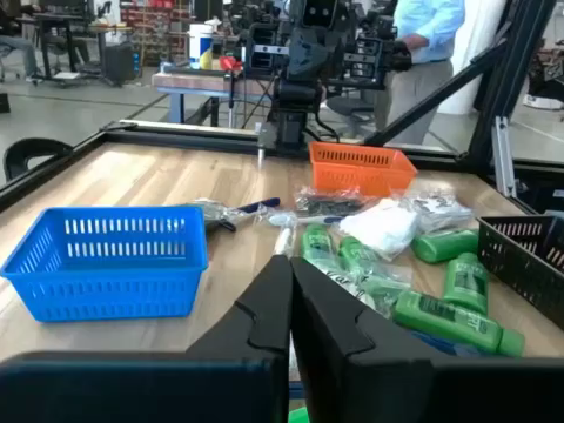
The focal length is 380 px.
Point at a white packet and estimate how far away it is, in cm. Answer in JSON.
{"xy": [388, 223], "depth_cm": 45.5}
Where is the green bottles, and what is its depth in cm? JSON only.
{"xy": [442, 315], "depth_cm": 32.6}
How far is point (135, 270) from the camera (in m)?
0.295
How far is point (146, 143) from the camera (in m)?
0.774
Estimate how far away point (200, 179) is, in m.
0.631
